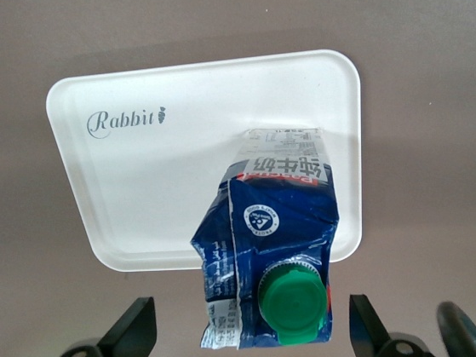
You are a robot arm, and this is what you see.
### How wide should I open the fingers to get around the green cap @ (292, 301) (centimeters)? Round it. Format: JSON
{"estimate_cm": 3}

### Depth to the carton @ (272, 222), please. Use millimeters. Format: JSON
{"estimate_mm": 152}

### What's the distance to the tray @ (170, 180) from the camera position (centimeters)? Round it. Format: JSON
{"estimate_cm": 35}

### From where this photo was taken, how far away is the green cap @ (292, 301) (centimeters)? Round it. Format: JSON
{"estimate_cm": 14}

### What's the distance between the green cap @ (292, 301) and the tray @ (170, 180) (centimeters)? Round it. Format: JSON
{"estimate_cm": 24}

